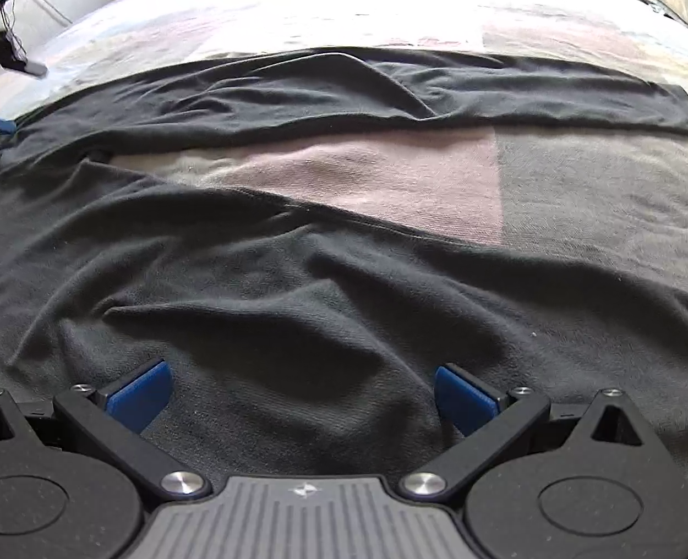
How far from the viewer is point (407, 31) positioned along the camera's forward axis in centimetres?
41.0

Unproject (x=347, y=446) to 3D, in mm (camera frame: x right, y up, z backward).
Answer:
(2, -60, -140)

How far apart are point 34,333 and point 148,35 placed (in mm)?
596

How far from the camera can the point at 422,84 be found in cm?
31.3

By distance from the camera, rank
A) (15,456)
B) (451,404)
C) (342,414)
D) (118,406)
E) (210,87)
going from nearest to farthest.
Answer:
1. (15,456)
2. (118,406)
3. (451,404)
4. (342,414)
5. (210,87)

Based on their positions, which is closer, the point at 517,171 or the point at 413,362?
the point at 413,362

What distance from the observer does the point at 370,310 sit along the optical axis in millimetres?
175

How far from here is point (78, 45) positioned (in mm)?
632

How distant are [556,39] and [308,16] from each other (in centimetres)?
32.7

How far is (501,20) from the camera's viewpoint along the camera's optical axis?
42.9 cm

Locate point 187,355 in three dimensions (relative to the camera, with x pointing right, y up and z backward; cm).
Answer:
(-6.8, -3.4, -17.0)

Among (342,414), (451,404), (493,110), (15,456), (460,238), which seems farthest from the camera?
(493,110)

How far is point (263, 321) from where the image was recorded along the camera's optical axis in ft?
0.56

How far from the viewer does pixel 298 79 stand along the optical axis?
33.9 centimetres

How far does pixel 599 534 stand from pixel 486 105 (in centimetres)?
29.6

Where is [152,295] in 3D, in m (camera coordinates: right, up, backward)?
(-0.099, -0.009, -0.197)

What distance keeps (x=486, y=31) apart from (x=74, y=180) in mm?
456

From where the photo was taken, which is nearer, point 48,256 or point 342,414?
point 342,414

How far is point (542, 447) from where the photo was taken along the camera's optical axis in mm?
83

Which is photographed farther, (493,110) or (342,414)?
(493,110)

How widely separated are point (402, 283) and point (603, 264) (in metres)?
0.10

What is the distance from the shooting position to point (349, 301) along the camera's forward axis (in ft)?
0.58

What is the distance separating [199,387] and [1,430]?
3.93 inches
